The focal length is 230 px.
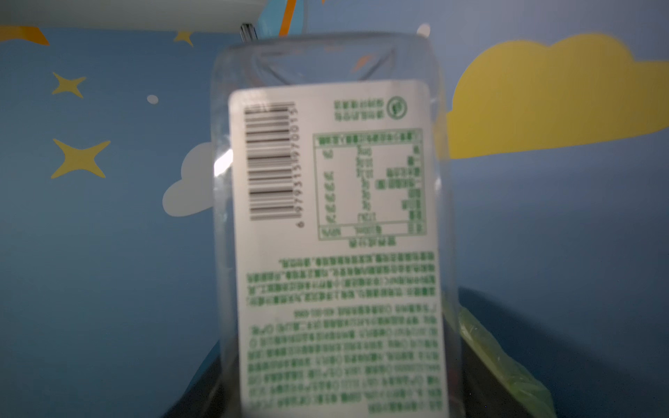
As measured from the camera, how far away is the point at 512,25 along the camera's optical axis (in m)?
0.27

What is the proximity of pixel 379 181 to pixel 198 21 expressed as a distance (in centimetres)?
73.8

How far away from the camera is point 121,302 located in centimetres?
51.6

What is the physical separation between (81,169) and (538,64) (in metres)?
0.80

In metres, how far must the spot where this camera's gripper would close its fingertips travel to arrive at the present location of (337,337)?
0.04

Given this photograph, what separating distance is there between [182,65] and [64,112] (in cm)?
24.9

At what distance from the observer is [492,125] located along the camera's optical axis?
0.32 m

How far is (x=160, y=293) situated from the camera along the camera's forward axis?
0.56 m

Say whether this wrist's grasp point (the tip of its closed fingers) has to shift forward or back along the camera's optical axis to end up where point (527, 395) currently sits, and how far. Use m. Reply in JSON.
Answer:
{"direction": "forward", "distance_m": 0.123}

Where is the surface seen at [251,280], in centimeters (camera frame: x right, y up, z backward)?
(-2.1, -2.0, -5.7)

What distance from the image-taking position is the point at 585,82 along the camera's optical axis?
244 millimetres

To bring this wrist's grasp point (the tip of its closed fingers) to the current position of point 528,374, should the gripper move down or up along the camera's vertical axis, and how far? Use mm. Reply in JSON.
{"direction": "down", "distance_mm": 120}

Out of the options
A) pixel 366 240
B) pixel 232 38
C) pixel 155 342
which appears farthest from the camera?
pixel 232 38

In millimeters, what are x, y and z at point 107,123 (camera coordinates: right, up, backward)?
(-500, 138, -507)

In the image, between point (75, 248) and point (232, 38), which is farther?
point (232, 38)

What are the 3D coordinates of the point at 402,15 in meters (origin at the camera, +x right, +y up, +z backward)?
(0.100, 0.251, -0.356)

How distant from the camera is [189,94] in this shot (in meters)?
0.60

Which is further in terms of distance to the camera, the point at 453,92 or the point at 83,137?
the point at 83,137

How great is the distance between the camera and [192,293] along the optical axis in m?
0.59

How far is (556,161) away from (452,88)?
0.16 m

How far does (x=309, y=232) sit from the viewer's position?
0.06 m

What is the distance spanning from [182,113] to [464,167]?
646 millimetres

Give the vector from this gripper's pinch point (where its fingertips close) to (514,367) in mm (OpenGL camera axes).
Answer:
(184, -120, -148)

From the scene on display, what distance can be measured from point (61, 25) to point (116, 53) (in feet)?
0.28

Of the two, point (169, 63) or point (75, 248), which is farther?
point (169, 63)

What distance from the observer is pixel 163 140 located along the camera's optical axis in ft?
1.85

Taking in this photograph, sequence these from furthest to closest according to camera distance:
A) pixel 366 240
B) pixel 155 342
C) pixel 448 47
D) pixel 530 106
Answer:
pixel 155 342 > pixel 448 47 > pixel 530 106 > pixel 366 240
